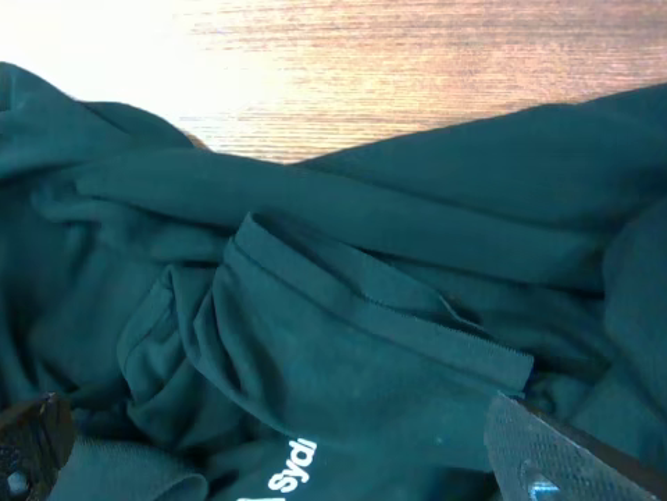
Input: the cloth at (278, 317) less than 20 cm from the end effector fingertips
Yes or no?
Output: Yes.
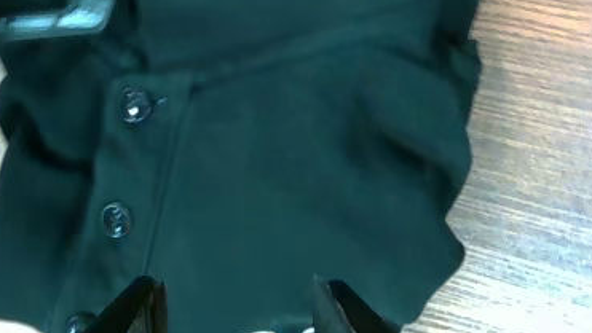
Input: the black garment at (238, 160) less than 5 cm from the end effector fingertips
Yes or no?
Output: No.
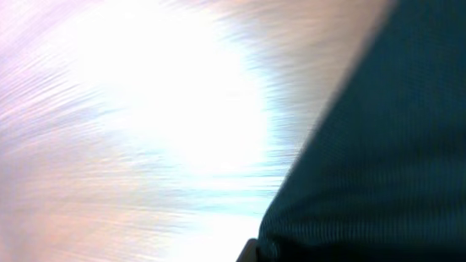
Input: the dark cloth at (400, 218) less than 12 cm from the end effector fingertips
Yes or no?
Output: Yes.
